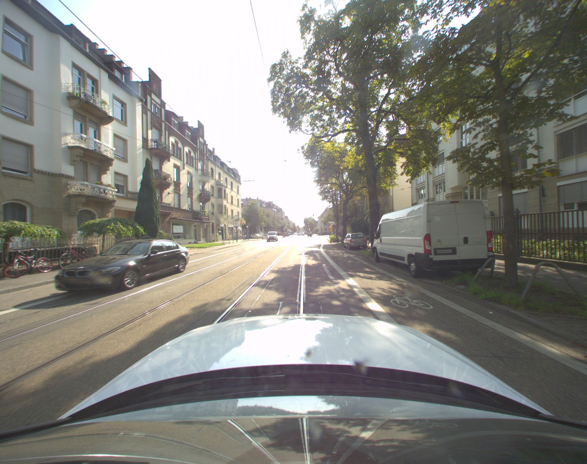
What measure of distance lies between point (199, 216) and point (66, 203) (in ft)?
64.2

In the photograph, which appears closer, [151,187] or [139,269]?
[139,269]

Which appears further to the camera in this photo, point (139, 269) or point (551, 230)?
point (551, 230)

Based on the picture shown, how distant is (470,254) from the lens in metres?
6.73

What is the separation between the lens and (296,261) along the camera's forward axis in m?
11.9

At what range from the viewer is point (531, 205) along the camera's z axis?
14232 mm

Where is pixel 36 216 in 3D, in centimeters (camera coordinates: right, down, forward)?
(-1690, -92, 1422)

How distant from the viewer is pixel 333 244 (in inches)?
1211

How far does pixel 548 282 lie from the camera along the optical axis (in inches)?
230

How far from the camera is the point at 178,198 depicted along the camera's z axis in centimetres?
3043

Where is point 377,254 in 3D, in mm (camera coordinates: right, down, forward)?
(4119, 1198, 11373)

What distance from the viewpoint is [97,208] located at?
59.1 ft

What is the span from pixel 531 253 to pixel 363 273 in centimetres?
692

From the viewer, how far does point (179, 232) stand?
98.7 ft

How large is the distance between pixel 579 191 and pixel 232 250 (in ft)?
78.1

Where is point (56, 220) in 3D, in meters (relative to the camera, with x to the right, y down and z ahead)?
(-16.74, -0.72, 15.25)

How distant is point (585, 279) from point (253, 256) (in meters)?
14.0

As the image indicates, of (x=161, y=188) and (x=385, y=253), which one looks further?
(x=161, y=188)

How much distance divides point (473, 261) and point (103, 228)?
18687 millimetres

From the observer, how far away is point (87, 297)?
572 cm

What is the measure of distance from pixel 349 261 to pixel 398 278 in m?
4.36

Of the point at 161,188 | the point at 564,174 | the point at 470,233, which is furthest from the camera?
the point at 161,188

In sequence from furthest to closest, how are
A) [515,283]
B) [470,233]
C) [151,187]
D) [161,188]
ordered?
1. [161,188]
2. [151,187]
3. [470,233]
4. [515,283]
